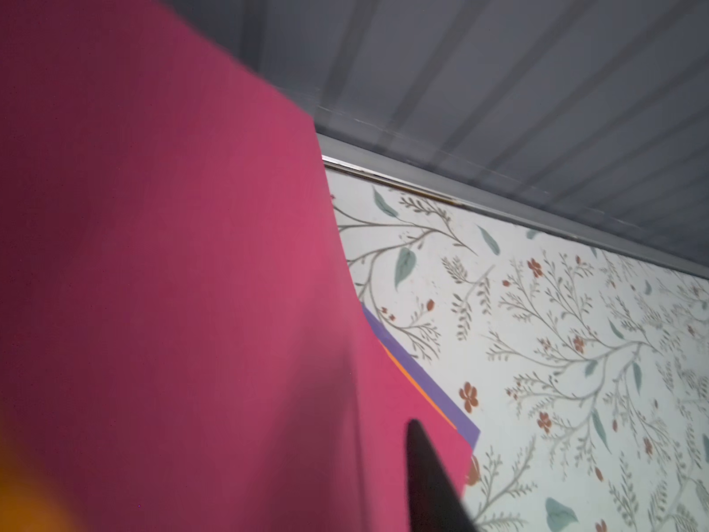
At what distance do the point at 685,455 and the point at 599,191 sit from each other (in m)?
0.266

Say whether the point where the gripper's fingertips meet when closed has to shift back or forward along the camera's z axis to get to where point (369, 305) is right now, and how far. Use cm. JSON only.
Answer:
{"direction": "forward", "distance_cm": 9.8}

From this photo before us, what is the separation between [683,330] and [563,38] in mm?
410

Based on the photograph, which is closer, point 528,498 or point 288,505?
point 288,505

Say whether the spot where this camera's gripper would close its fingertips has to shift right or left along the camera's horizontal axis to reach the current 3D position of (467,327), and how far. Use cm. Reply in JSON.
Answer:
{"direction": "right", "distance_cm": 8.0}

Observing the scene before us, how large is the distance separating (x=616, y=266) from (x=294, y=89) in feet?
1.322

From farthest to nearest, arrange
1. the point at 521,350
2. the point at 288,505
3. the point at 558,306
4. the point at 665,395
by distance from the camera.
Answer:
the point at 665,395, the point at 558,306, the point at 521,350, the point at 288,505

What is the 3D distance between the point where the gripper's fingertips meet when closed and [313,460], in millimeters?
40

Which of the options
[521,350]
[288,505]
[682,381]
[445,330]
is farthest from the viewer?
[682,381]

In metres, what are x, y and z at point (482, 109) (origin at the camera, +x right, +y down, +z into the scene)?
(0.102, -0.116, 0.231)

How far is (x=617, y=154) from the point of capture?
0.272 m

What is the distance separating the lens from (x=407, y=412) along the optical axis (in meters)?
0.176

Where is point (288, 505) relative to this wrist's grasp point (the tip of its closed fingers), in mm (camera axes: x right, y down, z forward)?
(-30, 33, 17)

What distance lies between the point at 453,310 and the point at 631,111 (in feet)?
0.698

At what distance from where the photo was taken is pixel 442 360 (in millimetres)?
202

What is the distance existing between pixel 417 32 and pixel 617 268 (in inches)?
13.97

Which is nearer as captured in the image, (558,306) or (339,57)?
(339,57)

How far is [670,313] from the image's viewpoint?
367 mm

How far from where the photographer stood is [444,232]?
243 mm

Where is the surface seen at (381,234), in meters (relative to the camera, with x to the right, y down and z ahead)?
(0.021, -0.022, 0.216)

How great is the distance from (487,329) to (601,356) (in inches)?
5.84

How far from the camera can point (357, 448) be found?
0.135 metres

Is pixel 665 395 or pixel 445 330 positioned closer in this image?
pixel 445 330

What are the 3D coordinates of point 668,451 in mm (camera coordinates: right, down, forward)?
(304, 168, 271)

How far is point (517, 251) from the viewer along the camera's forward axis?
0.275 metres

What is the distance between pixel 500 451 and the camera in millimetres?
197

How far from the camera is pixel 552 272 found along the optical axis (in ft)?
0.943
